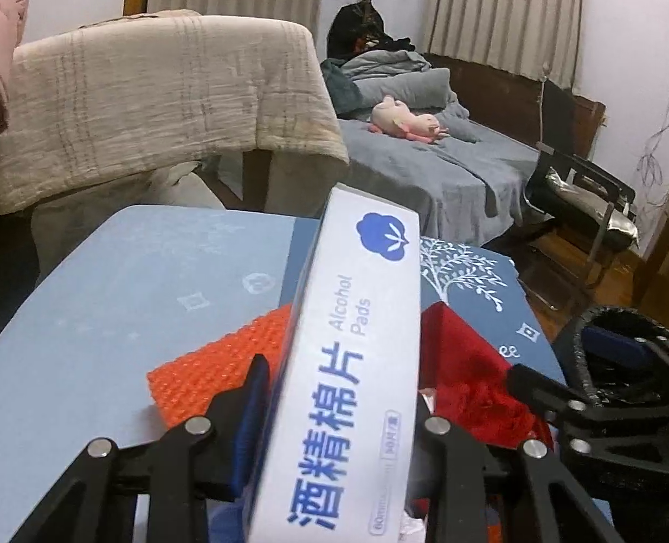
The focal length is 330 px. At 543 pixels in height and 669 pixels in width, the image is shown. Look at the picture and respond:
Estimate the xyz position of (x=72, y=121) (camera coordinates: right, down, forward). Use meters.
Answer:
(-0.402, -0.240, 0.360)

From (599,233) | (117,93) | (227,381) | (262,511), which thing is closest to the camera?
(262,511)

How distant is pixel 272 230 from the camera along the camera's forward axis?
408 millimetres

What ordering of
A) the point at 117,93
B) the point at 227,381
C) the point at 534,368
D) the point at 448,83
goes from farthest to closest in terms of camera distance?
the point at 448,83
the point at 117,93
the point at 534,368
the point at 227,381

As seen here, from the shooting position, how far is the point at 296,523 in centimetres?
6.0

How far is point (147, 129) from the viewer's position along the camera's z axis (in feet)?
1.481

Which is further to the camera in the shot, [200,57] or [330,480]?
[200,57]

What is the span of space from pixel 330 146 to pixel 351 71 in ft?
4.378

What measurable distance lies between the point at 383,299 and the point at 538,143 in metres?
1.401

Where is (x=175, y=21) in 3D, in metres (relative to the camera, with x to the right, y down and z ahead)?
(-0.251, -0.415, 0.385)

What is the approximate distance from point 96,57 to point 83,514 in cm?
56.9

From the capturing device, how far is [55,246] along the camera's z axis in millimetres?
1124

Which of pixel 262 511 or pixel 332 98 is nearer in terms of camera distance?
pixel 262 511

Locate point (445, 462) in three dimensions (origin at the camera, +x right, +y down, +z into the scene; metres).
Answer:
(0.026, 0.044, 0.065)

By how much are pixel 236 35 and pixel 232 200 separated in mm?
1243

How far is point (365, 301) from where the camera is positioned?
99 mm

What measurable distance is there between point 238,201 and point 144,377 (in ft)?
4.996

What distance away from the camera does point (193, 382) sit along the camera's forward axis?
0.156 m

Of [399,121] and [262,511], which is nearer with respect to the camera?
[262,511]

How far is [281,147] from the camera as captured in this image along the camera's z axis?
2.002 ft

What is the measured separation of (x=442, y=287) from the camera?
0.362 m

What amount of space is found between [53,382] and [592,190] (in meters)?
2.605

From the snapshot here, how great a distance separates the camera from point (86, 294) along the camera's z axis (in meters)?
0.269
